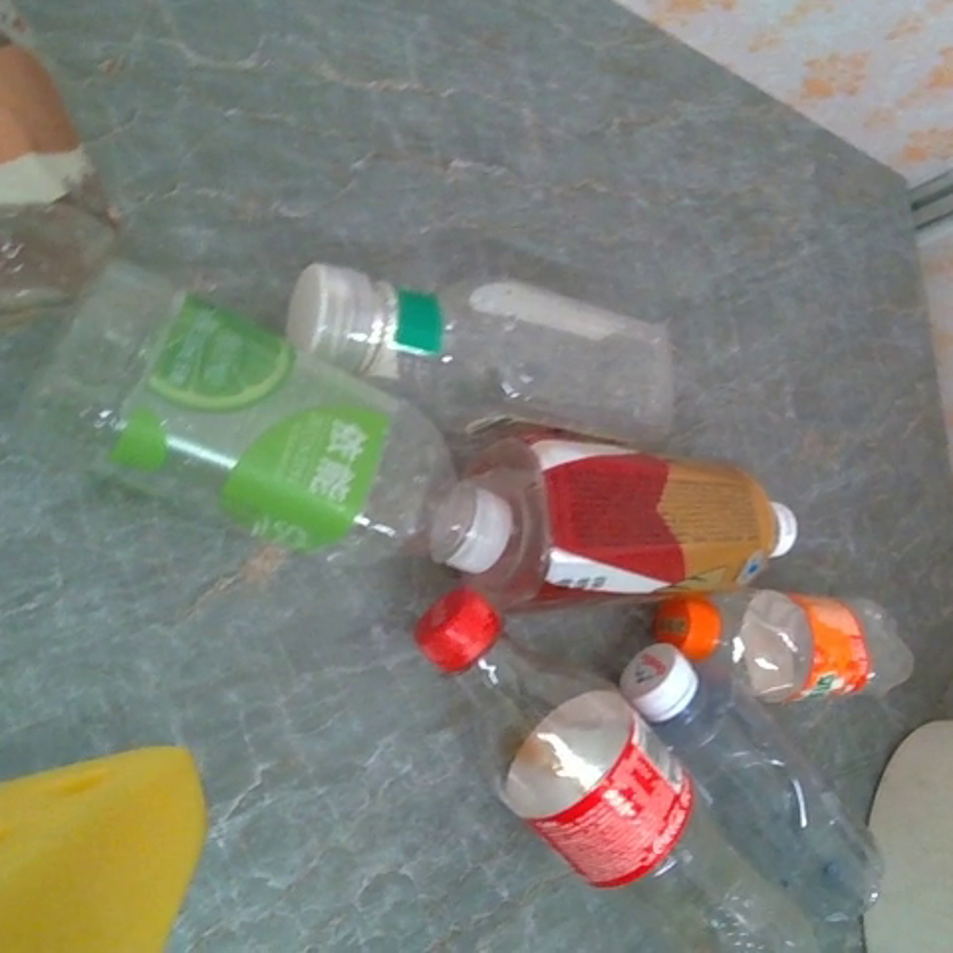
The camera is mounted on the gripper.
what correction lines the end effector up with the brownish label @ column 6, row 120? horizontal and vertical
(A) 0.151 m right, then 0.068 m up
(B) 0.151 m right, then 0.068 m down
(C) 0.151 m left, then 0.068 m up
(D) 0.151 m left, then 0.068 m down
(C) 0.151 m left, then 0.068 m up

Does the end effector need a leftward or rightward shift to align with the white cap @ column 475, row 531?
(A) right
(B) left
(B) left

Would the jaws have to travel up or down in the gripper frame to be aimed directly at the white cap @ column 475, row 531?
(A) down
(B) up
(A) down

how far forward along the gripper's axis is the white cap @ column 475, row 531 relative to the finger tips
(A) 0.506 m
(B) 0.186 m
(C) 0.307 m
(B) 0.186 m

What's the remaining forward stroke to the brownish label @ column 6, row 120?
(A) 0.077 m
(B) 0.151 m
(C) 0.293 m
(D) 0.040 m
(B) 0.151 m

